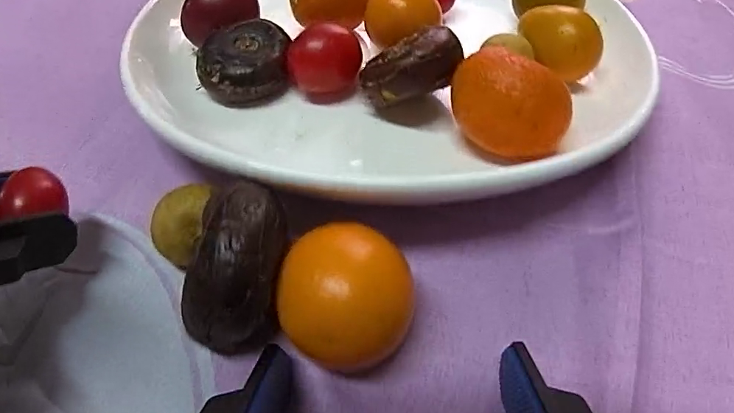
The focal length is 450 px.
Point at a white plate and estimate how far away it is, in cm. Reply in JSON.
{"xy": [340, 150], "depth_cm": 16.4}
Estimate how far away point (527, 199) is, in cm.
15.8
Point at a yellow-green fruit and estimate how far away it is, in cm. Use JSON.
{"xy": [176, 220], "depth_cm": 12.8}
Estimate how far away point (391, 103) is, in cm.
16.5
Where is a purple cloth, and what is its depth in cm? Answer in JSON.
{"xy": [733, 284], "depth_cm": 13.3}
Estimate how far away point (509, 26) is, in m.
0.225
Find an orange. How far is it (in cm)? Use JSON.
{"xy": [344, 287], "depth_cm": 10.5}
